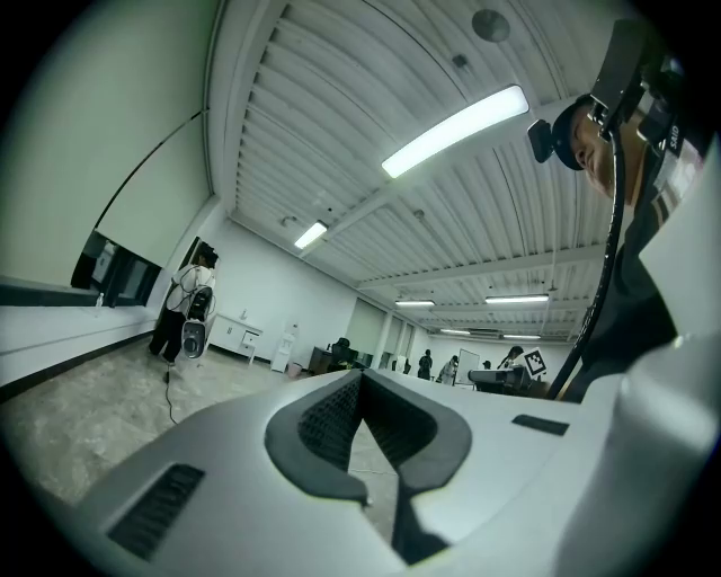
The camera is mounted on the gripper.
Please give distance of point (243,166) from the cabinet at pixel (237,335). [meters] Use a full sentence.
The Euclidean distance from point (243,166) to the cabinet at pixel (237,335) measures 3.11 m.
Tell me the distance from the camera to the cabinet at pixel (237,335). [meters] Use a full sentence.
The camera sees the cabinet at pixel (237,335) at a depth of 2.97 m.
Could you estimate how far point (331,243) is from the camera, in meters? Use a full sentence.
From the lens, point (331,243) is about 3.57 m away.
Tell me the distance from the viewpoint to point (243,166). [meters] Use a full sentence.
Measured from the camera, point (243,166) is 2.00 m away.
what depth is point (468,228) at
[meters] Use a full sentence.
Point (468,228) lies at roughly 2.03 m from the camera.
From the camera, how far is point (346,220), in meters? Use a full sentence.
From the viewpoint of this photo, point (346,220) is 2.40 m away.
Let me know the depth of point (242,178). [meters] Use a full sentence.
From where the picture was taken, point (242,178) is about 2.27 m away.
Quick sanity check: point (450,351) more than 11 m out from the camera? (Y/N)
N
